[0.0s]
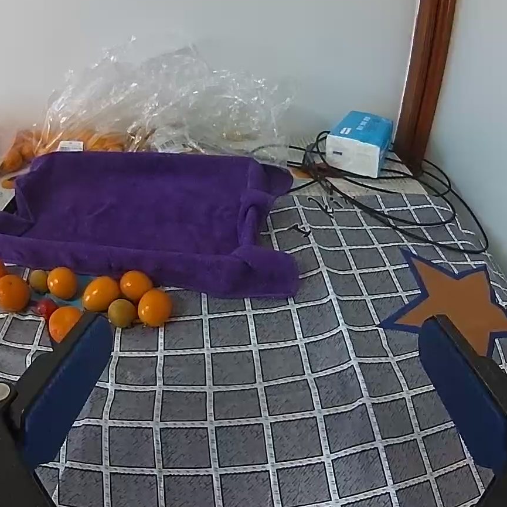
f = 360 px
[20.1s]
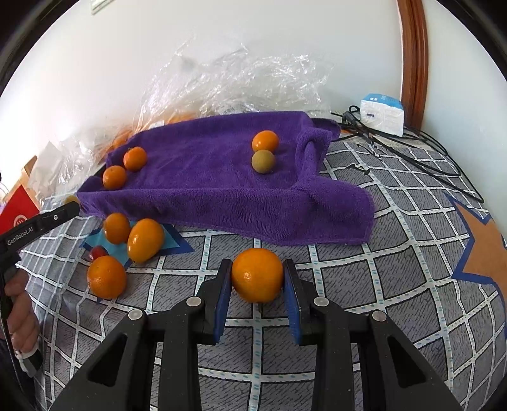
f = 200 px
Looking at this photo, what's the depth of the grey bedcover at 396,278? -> It's roughly 4.3 inches from the lens.
